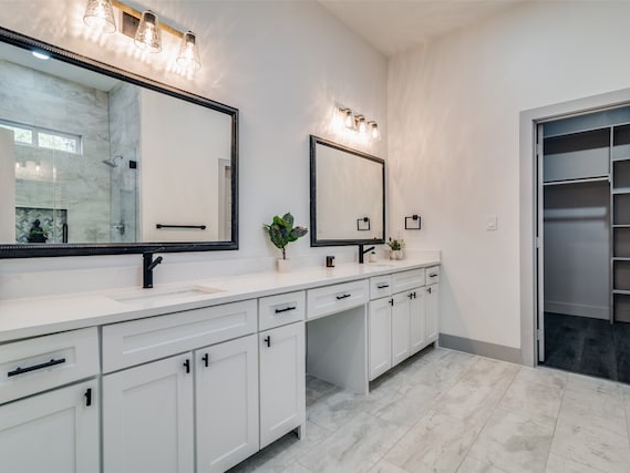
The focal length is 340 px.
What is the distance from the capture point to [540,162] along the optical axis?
2830mm

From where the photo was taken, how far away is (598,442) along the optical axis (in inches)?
70.1

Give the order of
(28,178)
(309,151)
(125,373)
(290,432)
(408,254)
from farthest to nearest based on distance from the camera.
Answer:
(408,254), (309,151), (290,432), (28,178), (125,373)

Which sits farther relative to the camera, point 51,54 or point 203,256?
point 203,256

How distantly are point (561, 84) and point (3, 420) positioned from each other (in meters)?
3.67

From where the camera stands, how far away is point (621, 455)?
5.51 feet

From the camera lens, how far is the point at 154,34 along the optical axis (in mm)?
1632

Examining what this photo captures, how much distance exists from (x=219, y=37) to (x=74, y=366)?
6.23 ft

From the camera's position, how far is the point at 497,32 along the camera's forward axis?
2932mm

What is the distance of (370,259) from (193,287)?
1.83 m

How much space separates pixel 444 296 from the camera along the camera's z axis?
322cm

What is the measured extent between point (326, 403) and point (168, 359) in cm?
127

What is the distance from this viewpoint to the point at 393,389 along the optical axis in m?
2.35

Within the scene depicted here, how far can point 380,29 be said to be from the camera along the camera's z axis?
121 inches

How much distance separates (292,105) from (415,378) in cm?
222

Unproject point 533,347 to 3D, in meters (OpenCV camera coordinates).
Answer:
(1.73, 0.88, 2.78)

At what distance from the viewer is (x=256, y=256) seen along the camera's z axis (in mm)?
2218

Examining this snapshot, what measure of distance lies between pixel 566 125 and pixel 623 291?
1.93 metres

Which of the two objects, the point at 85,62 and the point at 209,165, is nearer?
the point at 85,62

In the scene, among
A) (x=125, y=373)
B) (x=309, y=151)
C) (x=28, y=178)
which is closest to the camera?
(x=125, y=373)

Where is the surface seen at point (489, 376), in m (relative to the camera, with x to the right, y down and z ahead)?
(1.31, 1.05, 2.60)

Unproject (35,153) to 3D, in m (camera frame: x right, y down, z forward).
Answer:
(-1.14, -0.34, 1.32)

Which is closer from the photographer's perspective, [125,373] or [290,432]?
[125,373]
